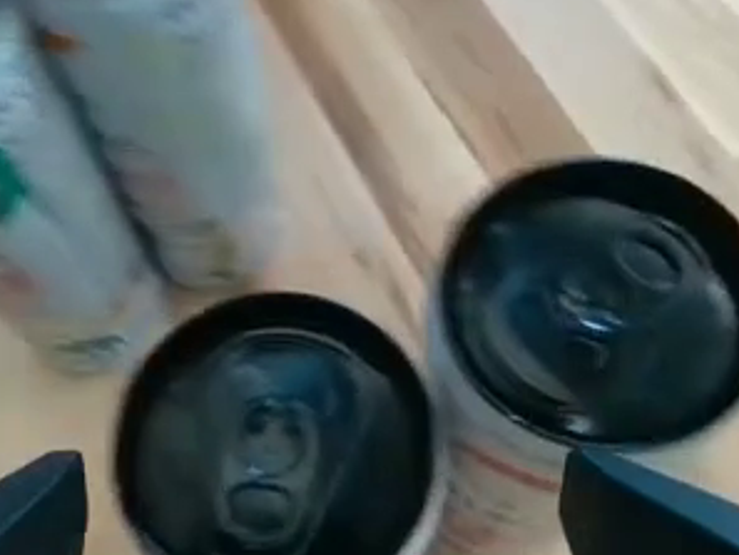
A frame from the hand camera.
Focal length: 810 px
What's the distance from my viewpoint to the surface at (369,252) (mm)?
Around 322 millimetres.
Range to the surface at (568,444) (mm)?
Around 133 millimetres.
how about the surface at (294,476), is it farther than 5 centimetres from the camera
Yes.
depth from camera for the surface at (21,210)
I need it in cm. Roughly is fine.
Around 20 centimetres.
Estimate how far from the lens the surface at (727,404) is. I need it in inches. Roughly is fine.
Around 5 inches.
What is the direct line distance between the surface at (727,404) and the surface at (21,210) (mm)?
Around 166 millimetres.
